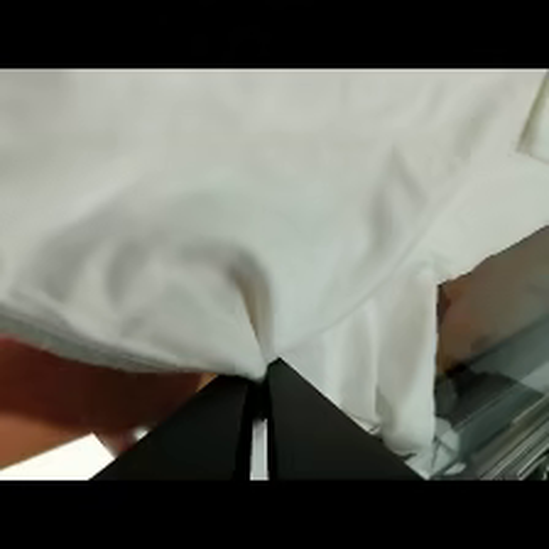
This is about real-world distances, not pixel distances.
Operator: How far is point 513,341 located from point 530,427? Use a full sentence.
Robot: From point 513,341 to point 530,427 it is 135 mm.
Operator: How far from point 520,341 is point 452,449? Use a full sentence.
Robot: Measured in 3D, the distance from point 452,449 to point 520,341 is 132 mm.
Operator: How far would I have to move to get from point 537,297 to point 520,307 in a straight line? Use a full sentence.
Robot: Point 537,297 and point 520,307 sit about 28 mm from each other.
